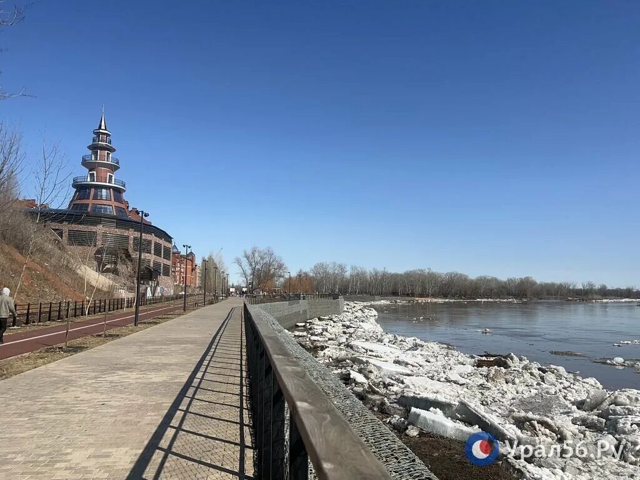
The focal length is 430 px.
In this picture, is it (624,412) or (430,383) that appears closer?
(624,412)

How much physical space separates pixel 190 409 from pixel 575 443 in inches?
269

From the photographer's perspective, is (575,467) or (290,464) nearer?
(290,464)

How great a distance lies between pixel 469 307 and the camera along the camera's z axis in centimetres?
7981

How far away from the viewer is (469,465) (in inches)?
266

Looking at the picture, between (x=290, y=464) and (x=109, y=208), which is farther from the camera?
(x=109, y=208)

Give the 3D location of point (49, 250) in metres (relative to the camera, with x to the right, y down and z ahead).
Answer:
(-25.12, 1.01, 40.06)

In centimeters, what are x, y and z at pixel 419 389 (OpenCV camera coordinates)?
(269, 403, 1164)

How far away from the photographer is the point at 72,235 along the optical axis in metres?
61.0

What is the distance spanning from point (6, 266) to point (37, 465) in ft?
108

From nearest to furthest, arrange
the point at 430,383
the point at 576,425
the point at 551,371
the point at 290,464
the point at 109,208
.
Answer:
the point at 290,464
the point at 576,425
the point at 430,383
the point at 551,371
the point at 109,208

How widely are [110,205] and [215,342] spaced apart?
2577 inches

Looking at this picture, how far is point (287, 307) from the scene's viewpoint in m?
34.2

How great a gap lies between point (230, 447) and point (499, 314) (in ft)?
201

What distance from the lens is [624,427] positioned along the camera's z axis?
841cm

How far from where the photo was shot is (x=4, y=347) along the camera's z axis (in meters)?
12.4

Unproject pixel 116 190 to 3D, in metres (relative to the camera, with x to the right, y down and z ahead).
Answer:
(-34.51, -8.32, 73.31)

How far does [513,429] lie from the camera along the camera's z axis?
8031 mm

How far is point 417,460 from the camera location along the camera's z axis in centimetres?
286

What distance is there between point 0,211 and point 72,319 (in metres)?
9.32

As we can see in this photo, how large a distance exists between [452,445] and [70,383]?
22.9 feet

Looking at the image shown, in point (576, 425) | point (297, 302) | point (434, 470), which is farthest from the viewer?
point (297, 302)

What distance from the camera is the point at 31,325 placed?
18828mm
